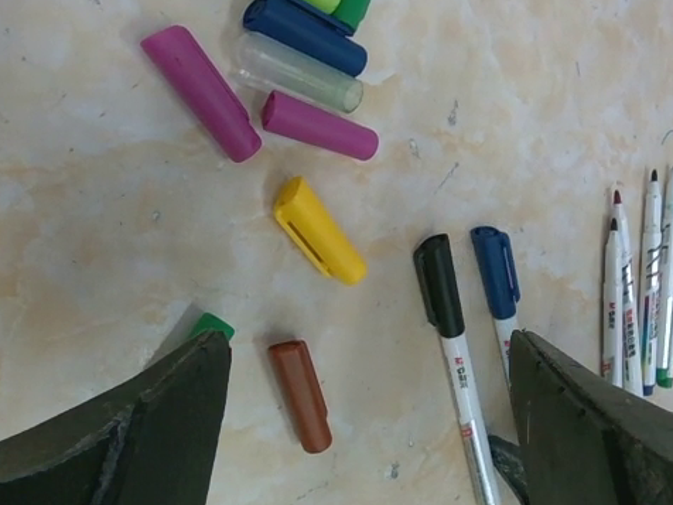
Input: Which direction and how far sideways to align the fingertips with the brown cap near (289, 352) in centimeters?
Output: The lateral move that lines the hand up with the brown cap near (289, 352) is 2.5 cm to the left.
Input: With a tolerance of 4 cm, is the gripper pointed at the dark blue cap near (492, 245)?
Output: No
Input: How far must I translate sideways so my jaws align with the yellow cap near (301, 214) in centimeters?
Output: To line the gripper up with the yellow cap near (301, 214), it needs to move 2.1 cm to the left.
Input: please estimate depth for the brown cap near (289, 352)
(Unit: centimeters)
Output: From the viewpoint of this photo, the brown cap near (289, 352) is 19.6 cm away.
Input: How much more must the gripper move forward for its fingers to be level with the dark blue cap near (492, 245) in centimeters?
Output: The gripper's remaining advance to be level with the dark blue cap near (492, 245) is 8.9 cm.
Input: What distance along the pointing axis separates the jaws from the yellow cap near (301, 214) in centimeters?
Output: The approach-axis offset between the TCP and the yellow cap near (301, 214) is 5.5 cm.
